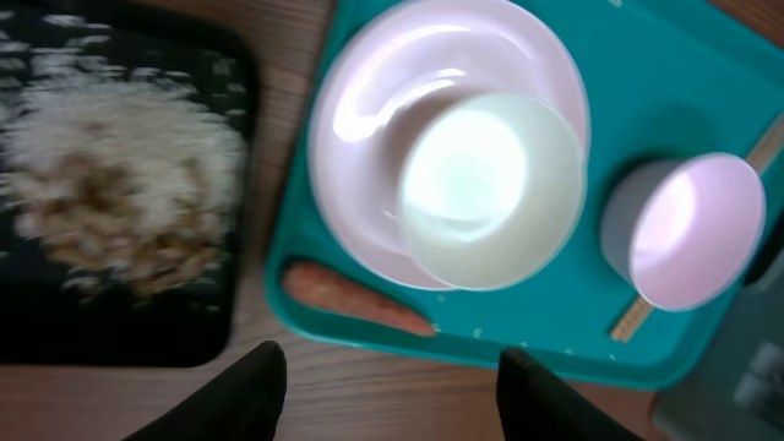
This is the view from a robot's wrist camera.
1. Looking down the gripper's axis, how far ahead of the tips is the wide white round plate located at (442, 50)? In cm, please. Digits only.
19.2
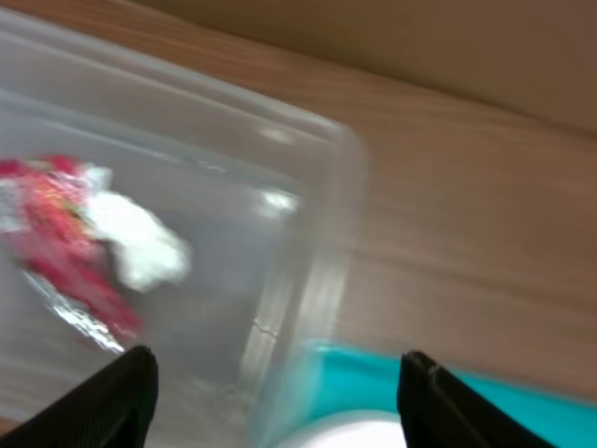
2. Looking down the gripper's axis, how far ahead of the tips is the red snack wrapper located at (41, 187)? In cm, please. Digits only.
17.5
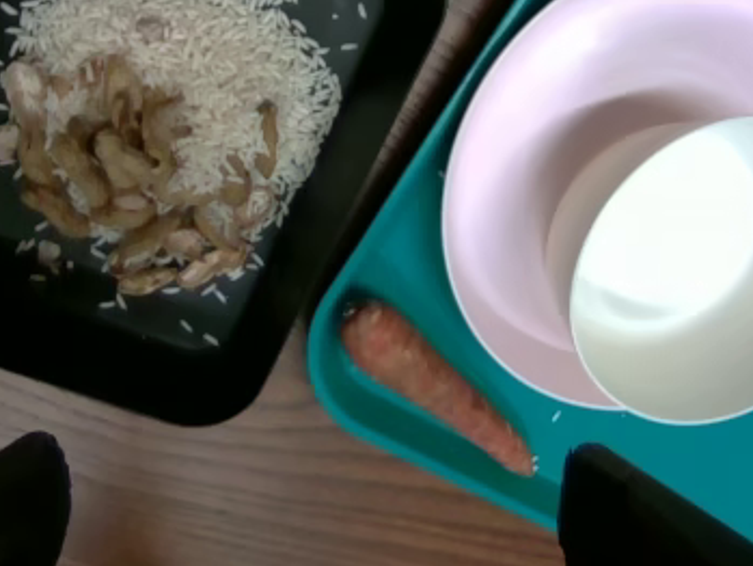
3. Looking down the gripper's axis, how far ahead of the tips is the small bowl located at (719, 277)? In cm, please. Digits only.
18.6
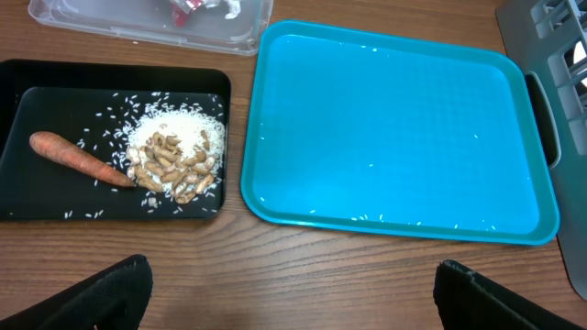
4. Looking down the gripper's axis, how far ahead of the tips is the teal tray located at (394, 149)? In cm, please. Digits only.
30.1
